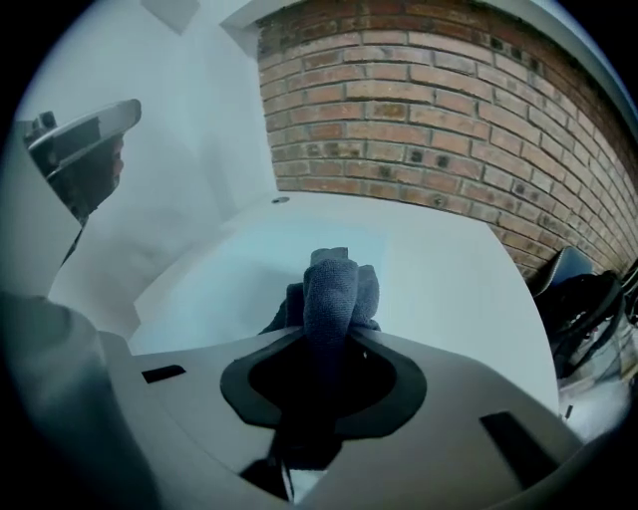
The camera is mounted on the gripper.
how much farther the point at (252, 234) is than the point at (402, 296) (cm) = 15.6
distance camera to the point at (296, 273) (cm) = 25.5
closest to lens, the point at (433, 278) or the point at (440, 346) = point at (440, 346)
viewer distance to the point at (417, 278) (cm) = 22.8
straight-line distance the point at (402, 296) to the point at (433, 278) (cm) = 7.6
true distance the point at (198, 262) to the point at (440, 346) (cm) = 47.3
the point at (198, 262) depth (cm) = 29.4
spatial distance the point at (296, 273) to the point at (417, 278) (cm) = 20.7
